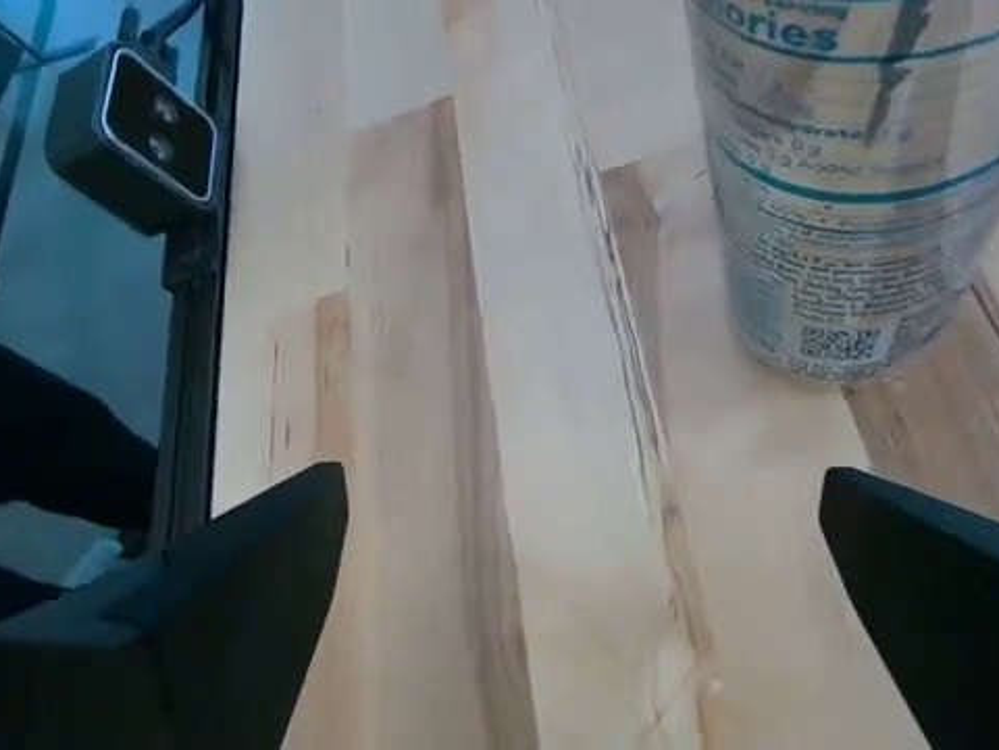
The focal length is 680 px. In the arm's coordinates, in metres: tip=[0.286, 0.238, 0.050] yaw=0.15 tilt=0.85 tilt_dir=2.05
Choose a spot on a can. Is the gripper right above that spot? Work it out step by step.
Can: pixel (879, 101)
Going straight down, the gripper lands at: (669, 551)
Error right in the picture ≈ 0.047 m
Error up in the picture ≈ 0.040 m
Picture right, in the arm's axes = (cos(yaw), sin(yaw)) = (cos(0.15), sin(0.15)) = (0.989, 0.149)
Picture up, in the arm's axes = (-sin(yaw), cos(yaw)) = (-0.149, 0.989)
Move = error right × picture right + error up × picture up = 0.047 × (0.989, 0.149) + 0.040 × (-0.149, 0.989) = (0.041, 0.047) m
New position = tip + move = (0.286, 0.238) + (0.041, 0.047) = (0.327, 0.285) m
Length of the move = √(0.041² + 0.047²) = 0.062 m
Lined up (within 0.02 m)? 0.062 ≥ 0.02, so no
